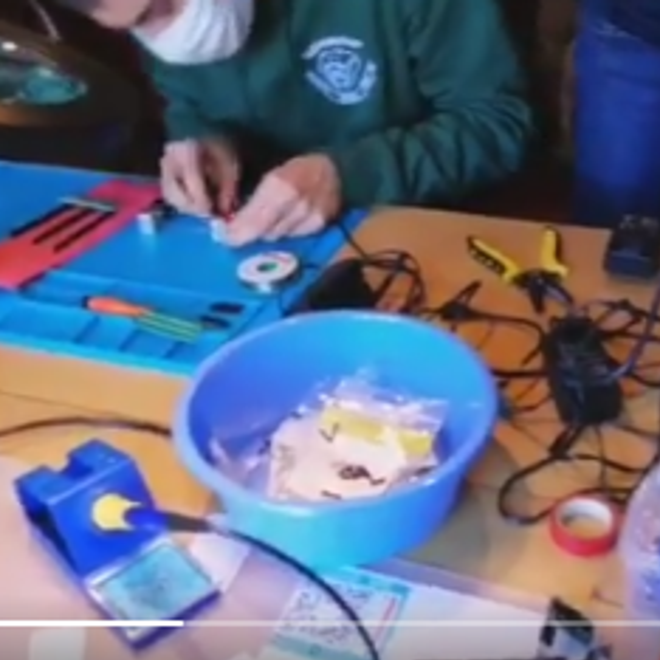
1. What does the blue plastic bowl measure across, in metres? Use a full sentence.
Side to side, the width of the blue plastic bowl is about 0.27m.
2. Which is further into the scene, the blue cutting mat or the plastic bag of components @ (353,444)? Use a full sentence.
For the blue cutting mat versus the plastic bag of components @ (353,444), the deeper object is the blue cutting mat.
